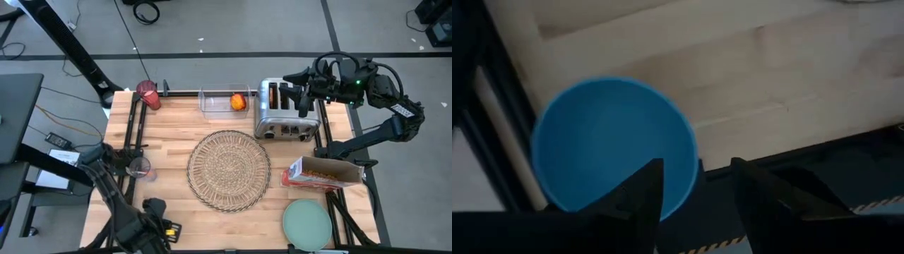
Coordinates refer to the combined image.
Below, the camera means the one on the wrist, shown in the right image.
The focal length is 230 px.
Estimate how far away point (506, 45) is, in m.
0.247
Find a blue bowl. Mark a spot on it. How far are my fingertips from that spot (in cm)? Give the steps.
Where the fingertips would meet: pixel (700, 168), depth: about 11.0 cm
Blue bowl: pixel (613, 141), depth: about 25.1 cm
Ahead = object depth - fingertip depth = 25.1 - 11.0 = 14.1 cm
Right of the fingertips: about -8.3 cm
Down from the fingertips: about -0.5 cm
Distance = sqrt(ahead^2 + right^2 + down^2) = sqrt(14.1^2 + (-8.3)^2 + (-0.5)^2) = 16.4 cm
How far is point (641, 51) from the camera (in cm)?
25.0
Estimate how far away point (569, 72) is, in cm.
25.5
